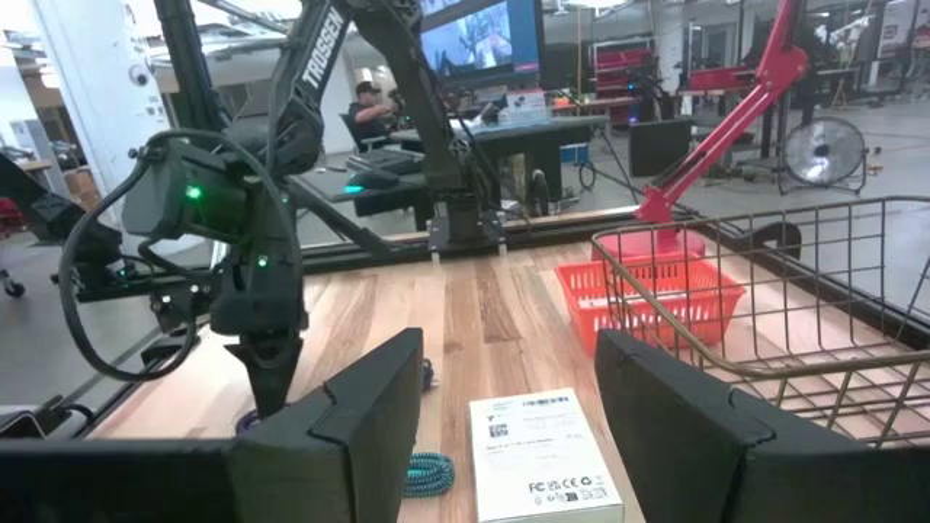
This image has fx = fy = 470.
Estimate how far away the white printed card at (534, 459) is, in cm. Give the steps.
True span: about 8.1 cm
Edge pixels: (474, 465), (601, 454)
Apparent span = sqrt((601 - 474)^2 + (465 - 454)^2) = 127 px
Depth = focal length * true span / apparent span = 470 * 8.1 / 127 = 30.0 cm
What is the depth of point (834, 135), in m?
3.519
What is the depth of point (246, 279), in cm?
35.2
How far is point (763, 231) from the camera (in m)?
0.617
